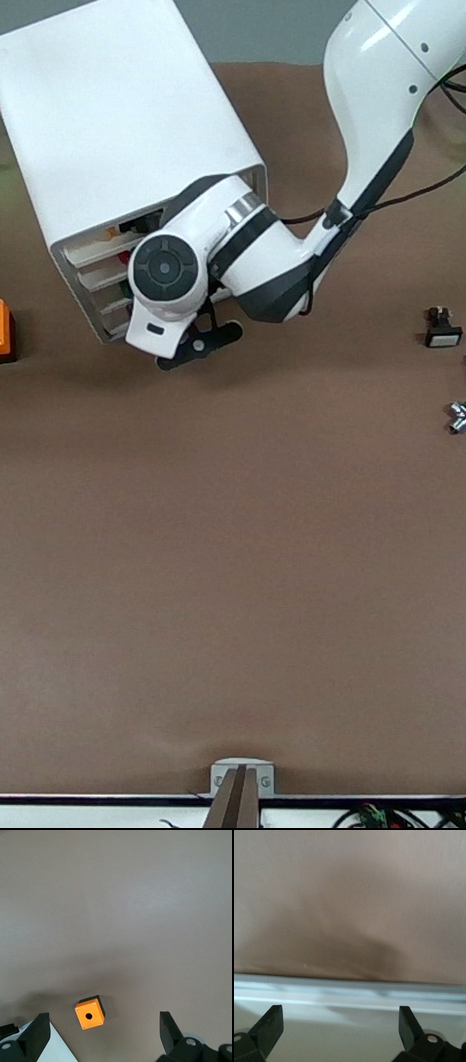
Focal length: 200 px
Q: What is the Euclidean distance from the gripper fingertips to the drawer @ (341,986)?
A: 2.8 centimetres.
